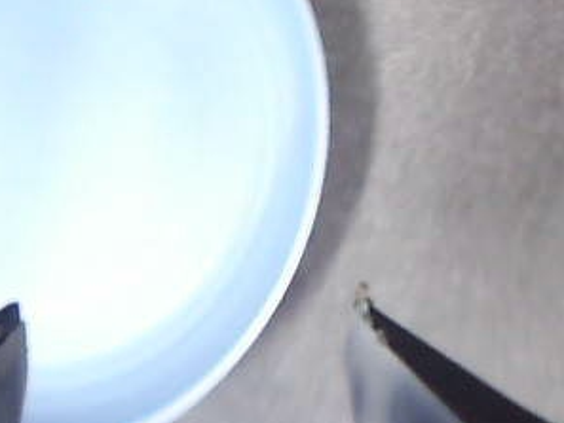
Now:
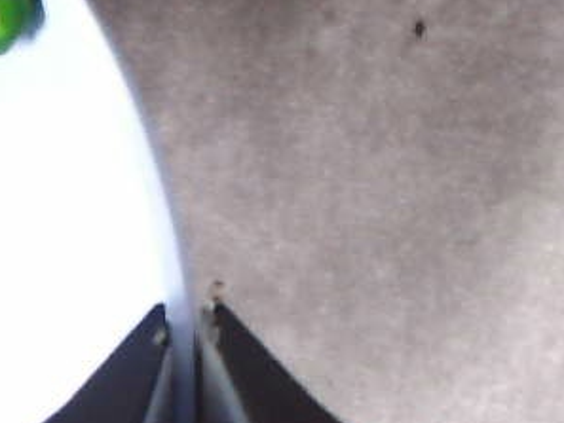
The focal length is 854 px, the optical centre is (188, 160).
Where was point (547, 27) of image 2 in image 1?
out of view
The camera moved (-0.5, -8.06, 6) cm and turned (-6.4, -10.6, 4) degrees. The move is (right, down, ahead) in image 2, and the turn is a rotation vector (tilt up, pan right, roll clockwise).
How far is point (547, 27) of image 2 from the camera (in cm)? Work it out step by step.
Same point in image 1: out of view, so can't triangulate
Depth ~ 20.1 cm
